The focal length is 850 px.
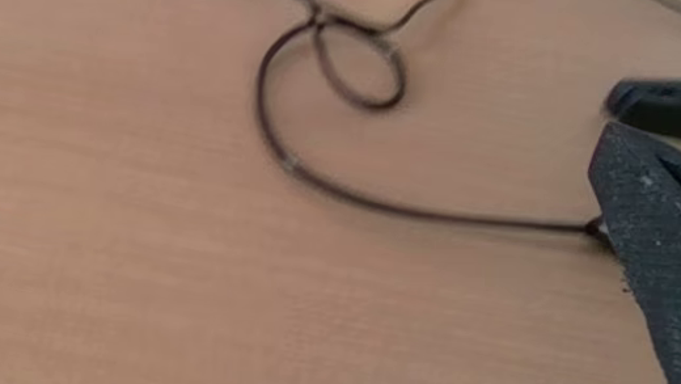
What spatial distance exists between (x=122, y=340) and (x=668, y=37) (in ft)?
1.30

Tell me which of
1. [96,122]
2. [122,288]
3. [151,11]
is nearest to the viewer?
[122,288]

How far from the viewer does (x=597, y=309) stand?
374 millimetres

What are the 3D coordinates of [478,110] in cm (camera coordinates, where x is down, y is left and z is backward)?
(-4.1, -6.7, -44.4)

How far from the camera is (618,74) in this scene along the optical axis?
50.3 centimetres

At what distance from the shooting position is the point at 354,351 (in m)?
0.32

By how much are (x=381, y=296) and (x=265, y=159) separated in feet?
0.27

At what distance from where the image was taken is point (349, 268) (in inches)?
13.68

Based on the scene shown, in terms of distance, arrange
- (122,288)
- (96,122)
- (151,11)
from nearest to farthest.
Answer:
(122,288)
(96,122)
(151,11)

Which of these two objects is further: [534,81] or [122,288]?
[534,81]

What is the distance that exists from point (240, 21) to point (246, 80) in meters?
0.05

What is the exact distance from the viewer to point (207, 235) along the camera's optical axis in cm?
33.7

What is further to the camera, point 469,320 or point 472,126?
point 472,126

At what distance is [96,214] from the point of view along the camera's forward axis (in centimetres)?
32.6

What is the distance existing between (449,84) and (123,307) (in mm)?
223

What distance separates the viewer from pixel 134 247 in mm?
321

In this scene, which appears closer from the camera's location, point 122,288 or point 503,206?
point 122,288

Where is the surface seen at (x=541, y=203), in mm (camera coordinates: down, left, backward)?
(5, -89, -410)

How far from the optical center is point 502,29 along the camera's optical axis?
0.50 metres

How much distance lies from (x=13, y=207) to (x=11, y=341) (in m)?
0.06

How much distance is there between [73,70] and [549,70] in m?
0.26

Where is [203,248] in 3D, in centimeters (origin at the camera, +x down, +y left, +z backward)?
(2.2, 5.5, -33.2)

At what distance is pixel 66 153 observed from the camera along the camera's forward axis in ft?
1.12
